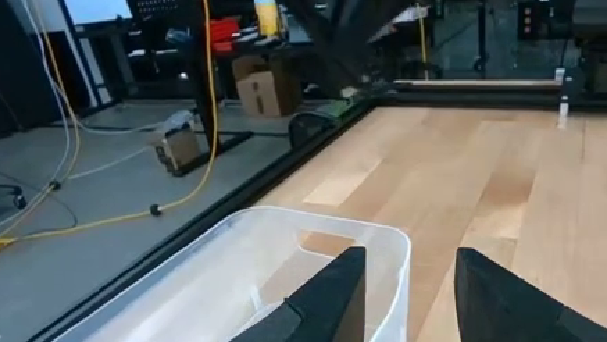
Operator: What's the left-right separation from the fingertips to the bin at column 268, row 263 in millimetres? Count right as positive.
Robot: -96
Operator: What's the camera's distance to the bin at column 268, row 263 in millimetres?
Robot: 378
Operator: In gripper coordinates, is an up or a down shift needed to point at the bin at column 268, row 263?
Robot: down
